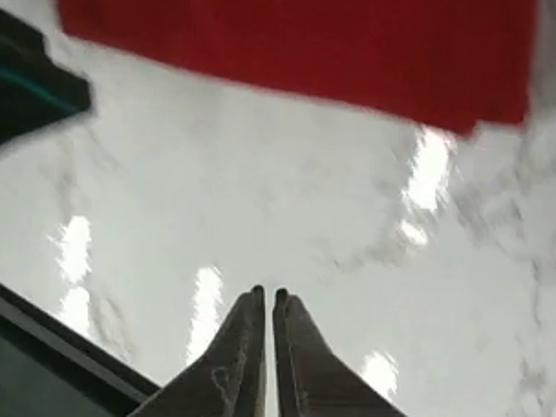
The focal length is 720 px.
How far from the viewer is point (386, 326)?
24.2cm

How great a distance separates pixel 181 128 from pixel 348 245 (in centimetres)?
7.8

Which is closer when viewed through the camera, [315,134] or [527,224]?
[527,224]

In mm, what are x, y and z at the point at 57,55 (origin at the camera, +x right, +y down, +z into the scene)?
(-92, -64, 297)

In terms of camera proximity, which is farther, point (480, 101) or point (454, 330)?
point (454, 330)

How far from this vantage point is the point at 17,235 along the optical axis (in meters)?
0.356

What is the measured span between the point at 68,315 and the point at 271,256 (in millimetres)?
138

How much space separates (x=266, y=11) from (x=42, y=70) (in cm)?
7.3

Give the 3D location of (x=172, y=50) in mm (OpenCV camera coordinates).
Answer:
(-36, -54, 245)

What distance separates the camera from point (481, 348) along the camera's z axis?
0.223 meters

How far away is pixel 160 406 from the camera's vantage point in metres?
0.088

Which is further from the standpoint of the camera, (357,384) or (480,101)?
(480,101)

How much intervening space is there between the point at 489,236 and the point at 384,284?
4.1cm

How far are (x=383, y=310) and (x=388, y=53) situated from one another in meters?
0.087

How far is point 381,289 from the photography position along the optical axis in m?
0.239

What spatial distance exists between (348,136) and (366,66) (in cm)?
2.9

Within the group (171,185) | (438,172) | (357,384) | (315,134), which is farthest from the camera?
(171,185)

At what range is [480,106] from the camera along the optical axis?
0.194m

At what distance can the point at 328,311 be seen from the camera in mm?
255

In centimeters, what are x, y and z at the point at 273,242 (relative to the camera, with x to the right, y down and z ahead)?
(-0.2, 1.2, 25.9)

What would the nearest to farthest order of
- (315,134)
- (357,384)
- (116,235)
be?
1. (357,384)
2. (315,134)
3. (116,235)

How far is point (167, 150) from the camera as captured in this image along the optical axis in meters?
0.277

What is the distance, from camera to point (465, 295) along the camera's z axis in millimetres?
221
